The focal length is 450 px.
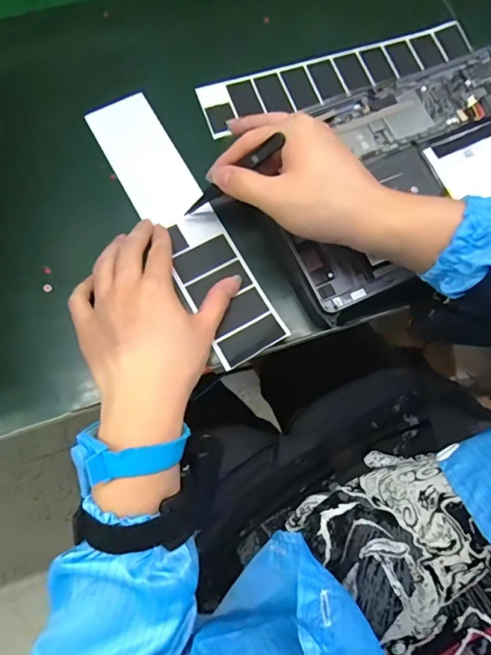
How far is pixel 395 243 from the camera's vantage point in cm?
29.5

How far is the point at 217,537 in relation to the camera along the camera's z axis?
0.42 m

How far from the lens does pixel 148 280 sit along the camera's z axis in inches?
12.43

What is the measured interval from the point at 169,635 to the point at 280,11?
53.7 centimetres

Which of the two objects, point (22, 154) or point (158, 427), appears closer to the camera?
point (158, 427)

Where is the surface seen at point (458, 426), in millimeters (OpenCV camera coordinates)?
(213, 99, 454)

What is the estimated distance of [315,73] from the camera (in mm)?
426

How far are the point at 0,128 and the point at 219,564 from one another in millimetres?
434

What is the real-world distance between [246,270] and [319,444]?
0.22 meters

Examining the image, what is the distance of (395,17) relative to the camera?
462 mm

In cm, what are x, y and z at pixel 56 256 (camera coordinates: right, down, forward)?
(-15.4, -5.8, 36.9)

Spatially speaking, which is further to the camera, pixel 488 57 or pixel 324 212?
pixel 488 57

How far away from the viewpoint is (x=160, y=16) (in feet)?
1.42

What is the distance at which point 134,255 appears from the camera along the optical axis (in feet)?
1.09

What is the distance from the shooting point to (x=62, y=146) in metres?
0.40

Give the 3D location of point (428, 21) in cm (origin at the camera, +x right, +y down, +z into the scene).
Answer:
(18.6, -31.1, 46.1)

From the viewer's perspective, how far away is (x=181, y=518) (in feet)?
1.03

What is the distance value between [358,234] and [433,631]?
0.22m

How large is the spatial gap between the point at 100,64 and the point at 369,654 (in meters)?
0.49

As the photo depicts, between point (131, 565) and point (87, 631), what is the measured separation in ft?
0.19

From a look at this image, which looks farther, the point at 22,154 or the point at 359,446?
the point at 359,446

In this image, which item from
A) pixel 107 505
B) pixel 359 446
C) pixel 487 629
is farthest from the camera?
pixel 359 446

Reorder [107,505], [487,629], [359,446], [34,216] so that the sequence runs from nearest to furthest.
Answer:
[487,629] → [107,505] → [34,216] → [359,446]
